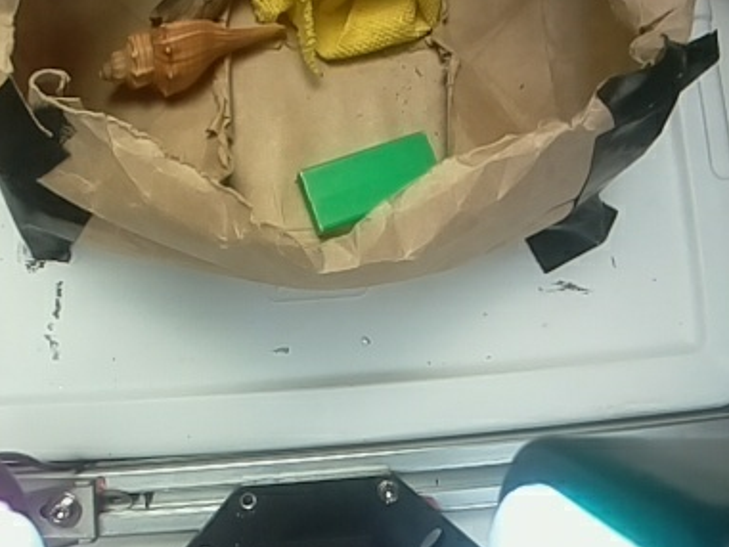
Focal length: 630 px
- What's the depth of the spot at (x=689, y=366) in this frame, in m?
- Roughly 0.319 m.
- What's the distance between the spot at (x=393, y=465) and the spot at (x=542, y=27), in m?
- My estimate is 0.218 m.
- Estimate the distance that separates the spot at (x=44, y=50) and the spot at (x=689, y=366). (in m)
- The distance is about 0.342 m.
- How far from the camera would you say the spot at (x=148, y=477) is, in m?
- 0.277 m, roughly.
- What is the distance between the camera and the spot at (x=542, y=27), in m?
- Around 0.315 m.
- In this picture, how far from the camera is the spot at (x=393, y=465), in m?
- Its depth is about 0.292 m.
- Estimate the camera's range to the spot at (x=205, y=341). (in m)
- It's 0.285 m away.
